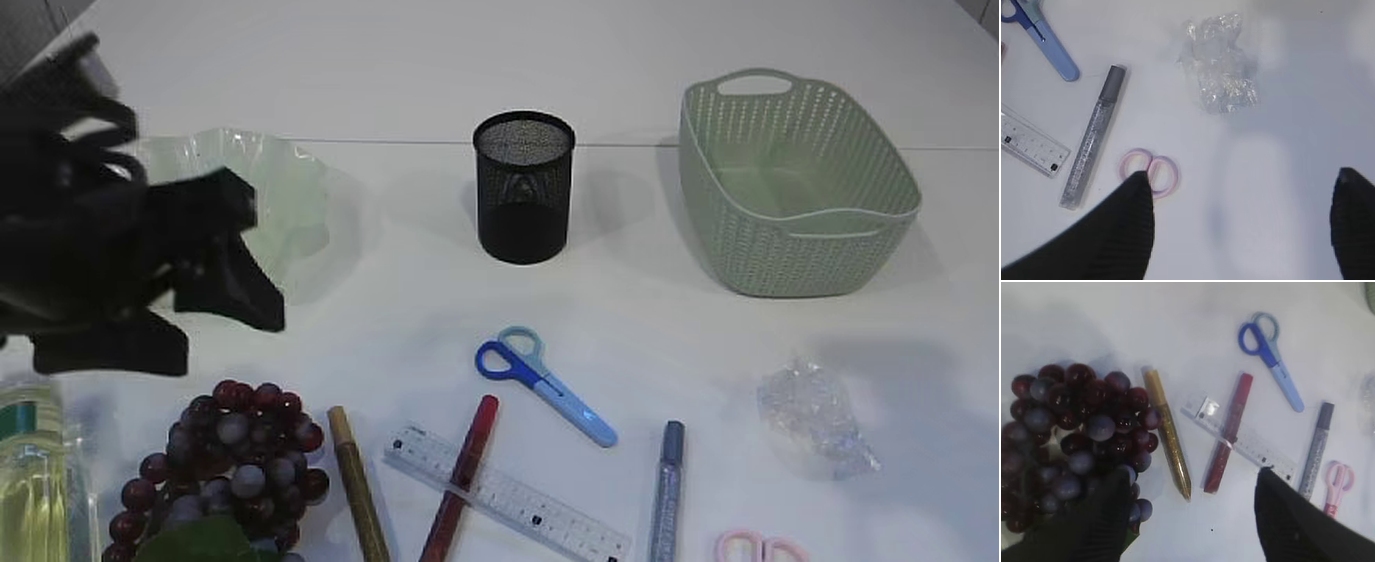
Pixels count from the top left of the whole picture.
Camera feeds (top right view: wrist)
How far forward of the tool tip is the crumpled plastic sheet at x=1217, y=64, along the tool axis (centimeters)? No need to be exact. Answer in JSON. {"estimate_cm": 23}
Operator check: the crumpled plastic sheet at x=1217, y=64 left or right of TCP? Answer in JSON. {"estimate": "left"}
